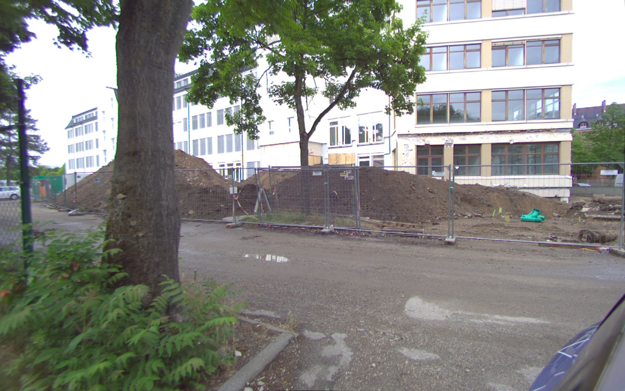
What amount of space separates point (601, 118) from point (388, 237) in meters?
44.1

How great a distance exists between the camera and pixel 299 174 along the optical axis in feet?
33.2

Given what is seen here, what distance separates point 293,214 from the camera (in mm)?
11563

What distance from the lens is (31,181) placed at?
2.78 m

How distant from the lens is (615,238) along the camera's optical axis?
344 inches

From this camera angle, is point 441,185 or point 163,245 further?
point 441,185

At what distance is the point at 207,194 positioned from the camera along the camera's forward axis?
14.5 m

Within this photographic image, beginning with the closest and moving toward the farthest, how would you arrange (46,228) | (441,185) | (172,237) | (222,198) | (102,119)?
1. (46,228)
2. (172,237)
3. (222,198)
4. (441,185)
5. (102,119)

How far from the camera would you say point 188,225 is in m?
11.5

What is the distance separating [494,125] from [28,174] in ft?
95.9

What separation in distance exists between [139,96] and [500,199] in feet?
57.4

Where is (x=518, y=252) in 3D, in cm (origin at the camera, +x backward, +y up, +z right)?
(-732, -131, 475)

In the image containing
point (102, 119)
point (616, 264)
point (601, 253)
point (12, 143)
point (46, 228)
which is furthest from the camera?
point (102, 119)

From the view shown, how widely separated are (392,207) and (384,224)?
2710 millimetres

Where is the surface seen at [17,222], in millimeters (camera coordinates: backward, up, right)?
(-2770, -253, -2496)

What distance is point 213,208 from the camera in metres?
13.8

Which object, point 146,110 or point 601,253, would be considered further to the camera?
point 601,253

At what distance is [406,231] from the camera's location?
9888 millimetres

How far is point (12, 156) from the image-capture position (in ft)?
9.08

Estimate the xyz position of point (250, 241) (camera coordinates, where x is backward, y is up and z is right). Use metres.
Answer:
(-8.47, -1.25, -1.53)

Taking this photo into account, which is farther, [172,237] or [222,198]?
[222,198]

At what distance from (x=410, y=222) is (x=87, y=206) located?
16.8 m

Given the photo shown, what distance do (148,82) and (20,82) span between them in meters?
1.11
